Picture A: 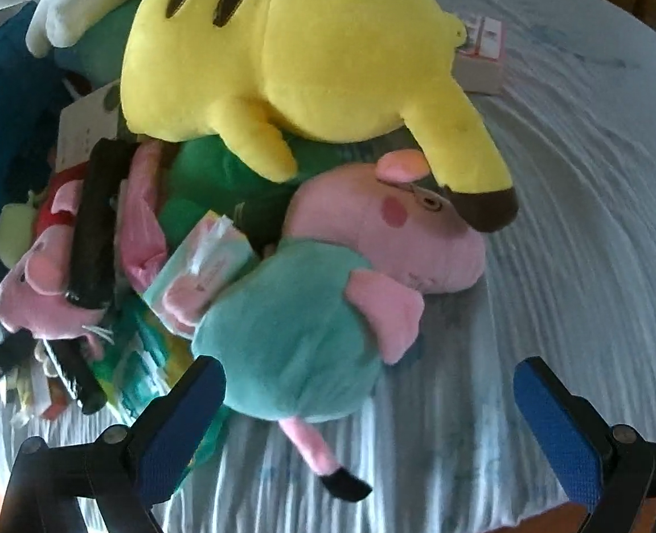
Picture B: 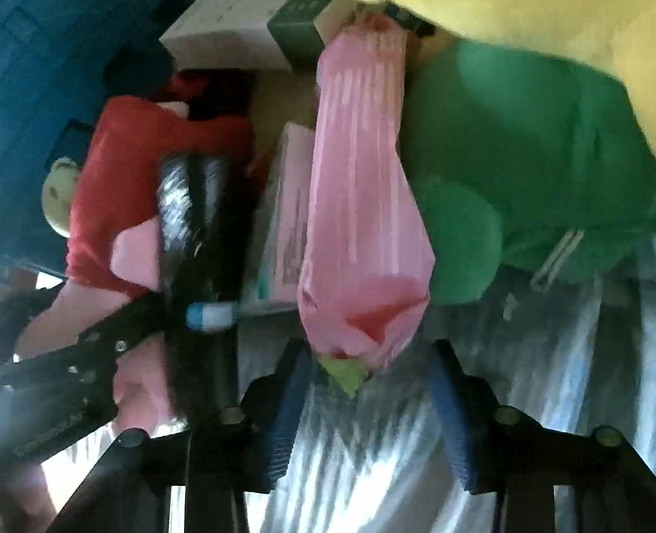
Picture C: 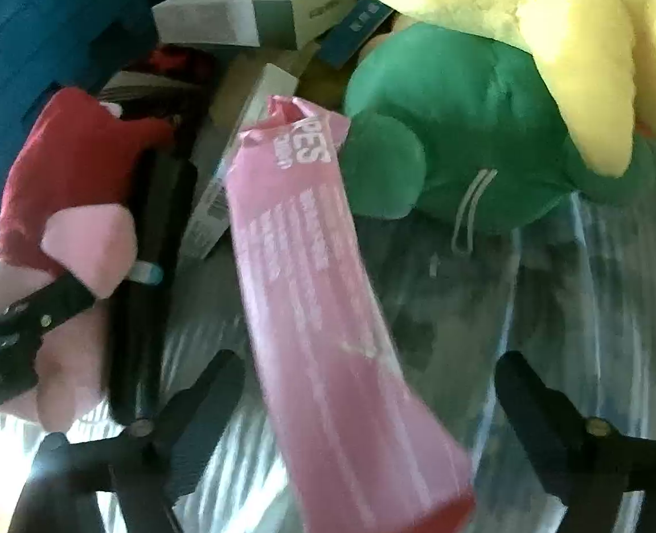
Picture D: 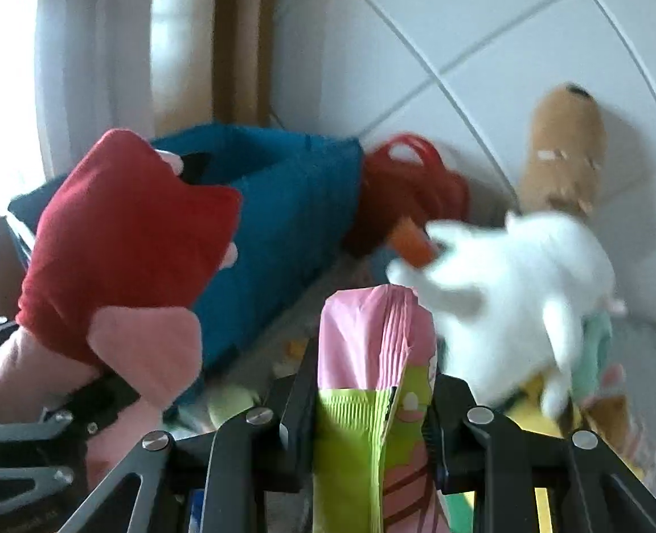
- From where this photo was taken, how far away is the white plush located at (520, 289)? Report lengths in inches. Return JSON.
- {"value_in": 11.0}
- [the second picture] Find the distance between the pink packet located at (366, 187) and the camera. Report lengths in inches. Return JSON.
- {"value_in": 3.8}
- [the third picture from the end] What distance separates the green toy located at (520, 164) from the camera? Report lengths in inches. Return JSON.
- {"value_in": 3.5}
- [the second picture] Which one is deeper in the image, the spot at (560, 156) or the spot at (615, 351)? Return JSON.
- {"value": "spot at (615, 351)"}
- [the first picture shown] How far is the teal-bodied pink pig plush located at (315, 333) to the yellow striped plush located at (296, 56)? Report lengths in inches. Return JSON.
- {"value_in": 5.4}
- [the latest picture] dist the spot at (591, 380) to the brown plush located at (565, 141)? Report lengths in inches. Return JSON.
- {"value_in": 16.1}
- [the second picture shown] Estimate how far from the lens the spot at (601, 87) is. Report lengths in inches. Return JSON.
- {"value_in": 2.8}
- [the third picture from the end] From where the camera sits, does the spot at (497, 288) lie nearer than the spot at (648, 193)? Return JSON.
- {"value": false}
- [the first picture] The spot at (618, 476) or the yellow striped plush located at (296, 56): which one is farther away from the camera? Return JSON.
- {"value": "yellow striped plush located at (296, 56)"}
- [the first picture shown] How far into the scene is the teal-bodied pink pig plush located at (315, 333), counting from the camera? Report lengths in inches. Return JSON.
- {"value_in": 6.5}
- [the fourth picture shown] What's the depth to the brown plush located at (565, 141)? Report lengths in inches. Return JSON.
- {"value_in": 18.8}
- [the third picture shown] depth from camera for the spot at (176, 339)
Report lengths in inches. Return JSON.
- {"value_in": 7.4}
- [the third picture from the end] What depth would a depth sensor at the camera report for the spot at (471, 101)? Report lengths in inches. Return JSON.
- {"value_in": 3.7}
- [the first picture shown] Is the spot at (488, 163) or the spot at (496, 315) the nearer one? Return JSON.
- {"value": "spot at (488, 163)"}
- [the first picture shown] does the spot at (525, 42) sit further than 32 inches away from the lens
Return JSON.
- {"value": false}
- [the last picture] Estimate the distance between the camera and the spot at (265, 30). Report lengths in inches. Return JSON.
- {"value_in": 28.3}
